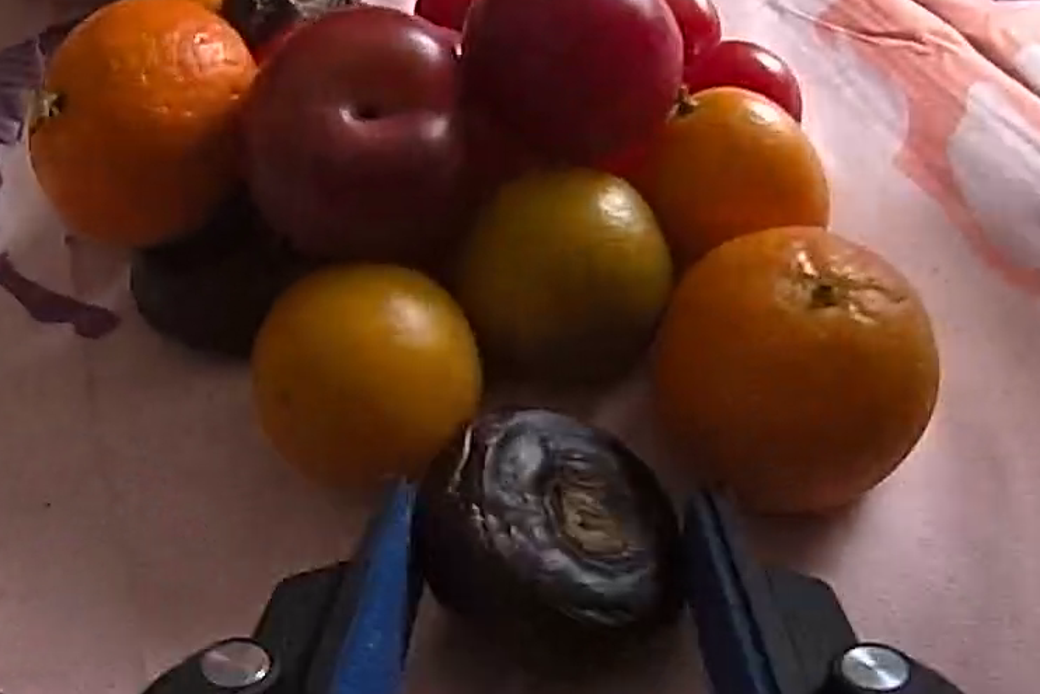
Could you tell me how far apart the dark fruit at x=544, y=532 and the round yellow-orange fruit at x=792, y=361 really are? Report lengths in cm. 4.2 cm
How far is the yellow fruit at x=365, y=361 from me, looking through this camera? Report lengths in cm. 12.2 cm
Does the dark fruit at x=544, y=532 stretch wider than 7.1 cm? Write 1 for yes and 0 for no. 0
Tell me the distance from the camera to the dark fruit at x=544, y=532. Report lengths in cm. 10.7 cm
